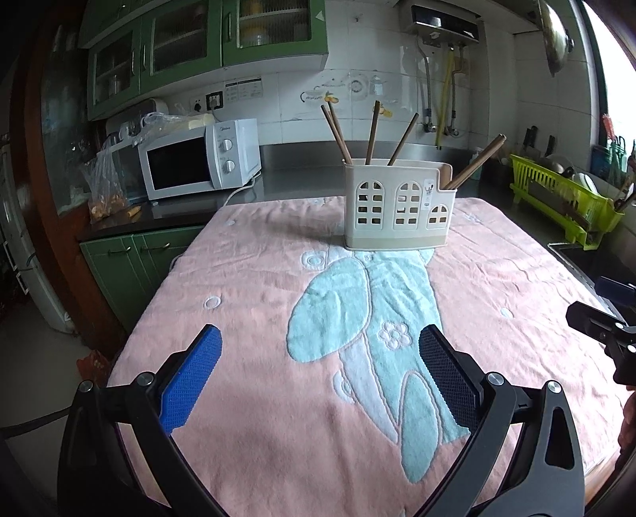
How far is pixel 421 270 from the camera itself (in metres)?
0.35

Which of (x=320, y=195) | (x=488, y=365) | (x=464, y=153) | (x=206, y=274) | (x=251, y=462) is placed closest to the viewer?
(x=251, y=462)

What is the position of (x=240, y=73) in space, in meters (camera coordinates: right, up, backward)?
(-0.332, 0.761, -0.765)

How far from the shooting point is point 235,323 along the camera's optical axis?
0.902ft

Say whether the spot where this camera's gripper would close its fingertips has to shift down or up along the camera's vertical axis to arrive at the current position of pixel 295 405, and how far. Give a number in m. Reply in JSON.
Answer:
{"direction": "down", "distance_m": 0.097}

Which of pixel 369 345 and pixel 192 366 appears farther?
pixel 369 345

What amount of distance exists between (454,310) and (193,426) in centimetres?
32.2

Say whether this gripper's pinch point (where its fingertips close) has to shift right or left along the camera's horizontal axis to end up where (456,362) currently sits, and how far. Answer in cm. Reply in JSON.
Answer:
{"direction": "right", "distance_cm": 5.1}

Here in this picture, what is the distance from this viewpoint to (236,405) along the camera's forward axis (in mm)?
185

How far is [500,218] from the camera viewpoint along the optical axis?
523 mm

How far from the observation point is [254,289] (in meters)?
0.33

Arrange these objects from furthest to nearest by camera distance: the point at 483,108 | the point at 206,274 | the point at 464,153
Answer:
1. the point at 464,153
2. the point at 483,108
3. the point at 206,274

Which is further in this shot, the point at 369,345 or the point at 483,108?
the point at 483,108

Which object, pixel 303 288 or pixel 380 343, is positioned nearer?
pixel 380 343

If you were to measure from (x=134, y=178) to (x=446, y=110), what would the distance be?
1.51 metres

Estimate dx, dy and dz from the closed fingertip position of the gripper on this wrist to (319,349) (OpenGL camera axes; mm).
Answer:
(-1, -61, -114)

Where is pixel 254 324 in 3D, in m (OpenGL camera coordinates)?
(-0.078, -0.079, -0.274)

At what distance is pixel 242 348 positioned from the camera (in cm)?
24.3

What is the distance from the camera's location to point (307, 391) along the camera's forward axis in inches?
7.96

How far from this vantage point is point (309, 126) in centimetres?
101.8

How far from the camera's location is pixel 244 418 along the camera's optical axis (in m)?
0.17

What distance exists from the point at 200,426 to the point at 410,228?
395 millimetres

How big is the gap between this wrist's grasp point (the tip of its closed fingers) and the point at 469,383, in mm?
84

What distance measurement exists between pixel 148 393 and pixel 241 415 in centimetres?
15.6

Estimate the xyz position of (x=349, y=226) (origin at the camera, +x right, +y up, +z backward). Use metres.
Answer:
(0.046, 0.050, -0.393)

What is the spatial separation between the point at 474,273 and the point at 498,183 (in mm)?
877

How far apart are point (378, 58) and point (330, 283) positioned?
1106 millimetres
